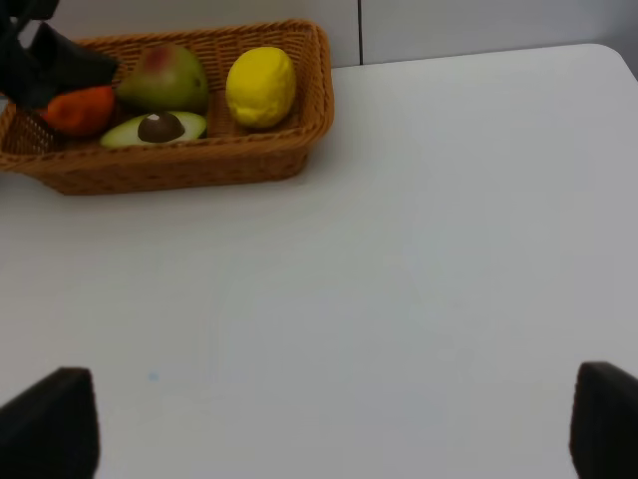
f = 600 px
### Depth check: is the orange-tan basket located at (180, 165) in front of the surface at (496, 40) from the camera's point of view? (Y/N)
Y

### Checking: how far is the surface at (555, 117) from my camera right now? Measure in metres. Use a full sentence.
The surface at (555, 117) sits 0.581 metres from the camera.

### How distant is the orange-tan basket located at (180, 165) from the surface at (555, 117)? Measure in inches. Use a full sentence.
The surface at (555, 117) and the orange-tan basket located at (180, 165) are 14.0 inches apart.

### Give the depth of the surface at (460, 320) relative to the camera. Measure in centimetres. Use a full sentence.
Looking through the camera, the surface at (460, 320) is about 43.5 centimetres away.

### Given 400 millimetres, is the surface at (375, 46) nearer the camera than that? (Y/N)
N

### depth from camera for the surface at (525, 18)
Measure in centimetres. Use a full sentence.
The distance from the camera to the surface at (525, 18) is 63.8 centimetres.

